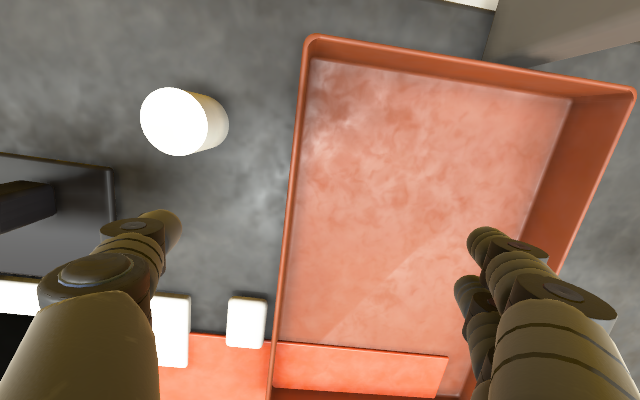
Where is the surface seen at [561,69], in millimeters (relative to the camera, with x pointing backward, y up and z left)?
(-455, 225, -415)

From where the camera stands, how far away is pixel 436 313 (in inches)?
23.03

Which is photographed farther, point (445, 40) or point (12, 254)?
point (12, 254)

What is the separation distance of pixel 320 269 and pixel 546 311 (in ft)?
1.611

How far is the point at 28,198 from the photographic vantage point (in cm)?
41.9

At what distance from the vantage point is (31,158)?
45.2 cm

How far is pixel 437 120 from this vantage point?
18.34 inches

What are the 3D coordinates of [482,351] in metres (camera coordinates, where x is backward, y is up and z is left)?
(-0.102, -0.058, -0.063)

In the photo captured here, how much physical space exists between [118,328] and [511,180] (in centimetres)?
60.6

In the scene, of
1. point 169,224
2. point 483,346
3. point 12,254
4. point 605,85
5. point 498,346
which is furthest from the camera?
point 12,254

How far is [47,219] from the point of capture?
0.482 m

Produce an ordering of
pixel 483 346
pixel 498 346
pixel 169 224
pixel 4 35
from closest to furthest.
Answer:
1. pixel 498 346
2. pixel 483 346
3. pixel 169 224
4. pixel 4 35

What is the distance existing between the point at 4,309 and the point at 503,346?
829mm

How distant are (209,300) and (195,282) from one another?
50 mm

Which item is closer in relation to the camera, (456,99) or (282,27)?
(282,27)

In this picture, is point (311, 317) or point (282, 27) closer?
point (282, 27)

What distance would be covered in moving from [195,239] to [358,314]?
0.376 metres

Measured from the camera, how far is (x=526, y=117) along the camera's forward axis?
0.470 meters

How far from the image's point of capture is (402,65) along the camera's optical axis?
408 mm

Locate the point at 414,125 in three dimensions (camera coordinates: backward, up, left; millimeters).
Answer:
(-467, 132, -167)

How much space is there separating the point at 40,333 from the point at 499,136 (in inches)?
23.17

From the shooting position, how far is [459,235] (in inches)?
20.95

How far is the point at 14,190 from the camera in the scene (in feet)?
1.336
